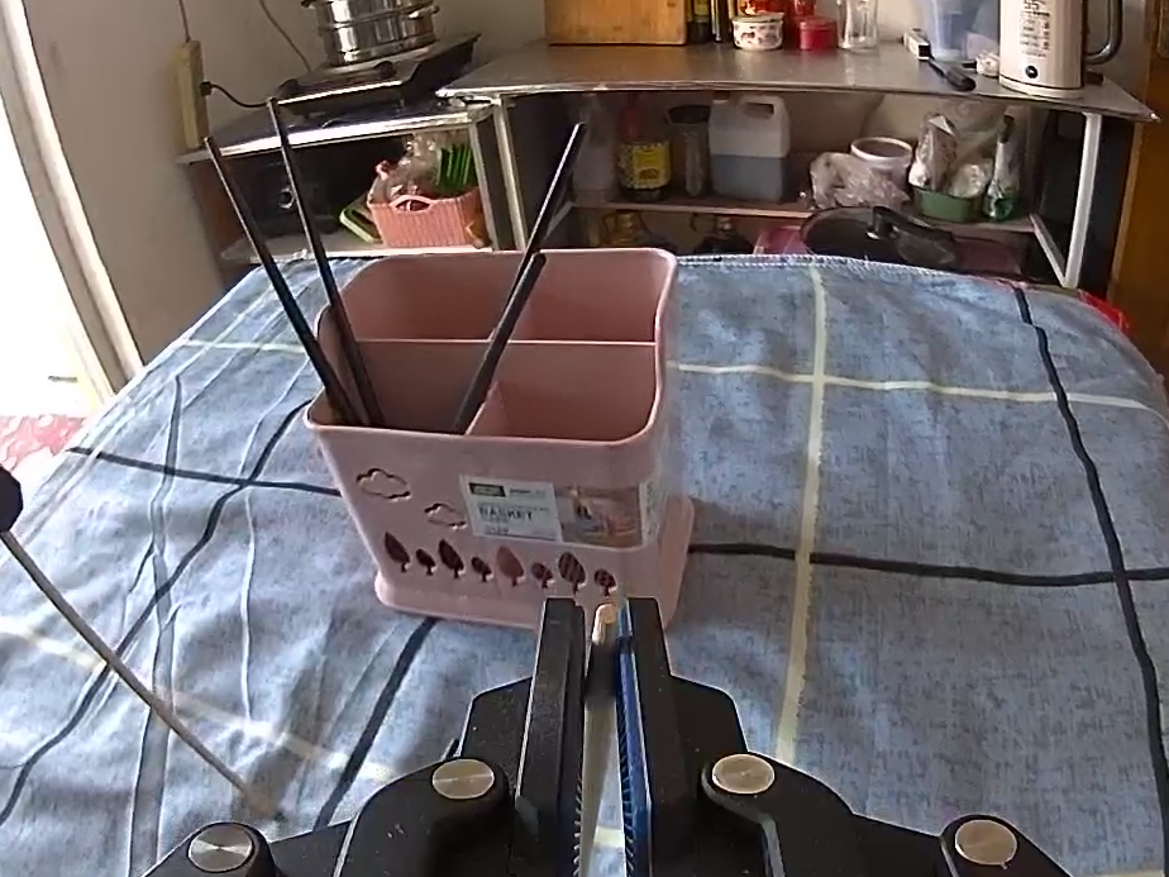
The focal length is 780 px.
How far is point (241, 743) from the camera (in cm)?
30.5
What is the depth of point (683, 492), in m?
0.393
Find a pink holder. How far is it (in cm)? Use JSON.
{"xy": [557, 495], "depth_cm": 29.8}
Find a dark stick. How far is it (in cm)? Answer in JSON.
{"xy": [339, 398], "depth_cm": 32.8}
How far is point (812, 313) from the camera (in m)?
0.536
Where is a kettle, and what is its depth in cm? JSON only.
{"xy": [1041, 32], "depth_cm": 92.2}
